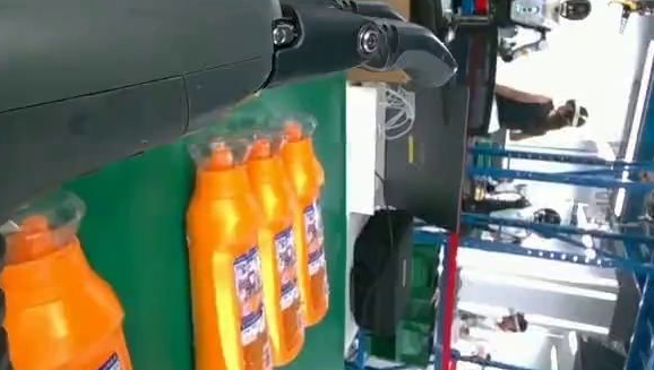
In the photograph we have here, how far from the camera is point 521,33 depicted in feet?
12.96

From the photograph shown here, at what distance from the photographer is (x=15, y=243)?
265 millimetres

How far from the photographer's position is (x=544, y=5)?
3718mm

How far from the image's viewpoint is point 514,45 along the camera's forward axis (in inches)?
155.41

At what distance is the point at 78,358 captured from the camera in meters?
0.28

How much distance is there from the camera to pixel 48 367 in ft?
0.89

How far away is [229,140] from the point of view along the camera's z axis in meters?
0.46

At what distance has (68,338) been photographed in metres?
0.28

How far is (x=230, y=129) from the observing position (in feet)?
1.72
